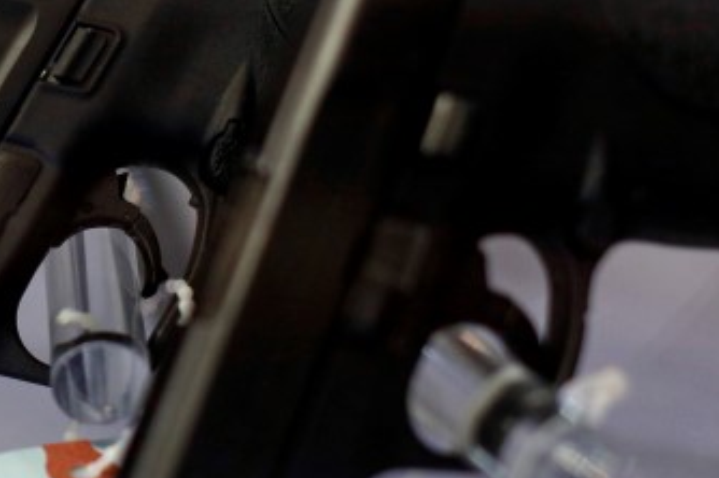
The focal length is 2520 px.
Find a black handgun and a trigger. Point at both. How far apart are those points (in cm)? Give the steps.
Black handgun: at (22, 143), depth ≈ 52.7 cm
Trigger: at (565, 306), depth ≈ 50.8 cm
Offset across the image ≈ 11.4 cm
Depth offset = 52.7 − 50.8 = 1.9 cm
Total distance = √(offset across the image² + depth offset²) = √(11.4² + 1.9²) = 11.6 cm
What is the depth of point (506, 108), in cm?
49.2
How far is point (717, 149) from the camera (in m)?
0.506
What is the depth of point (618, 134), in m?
0.502
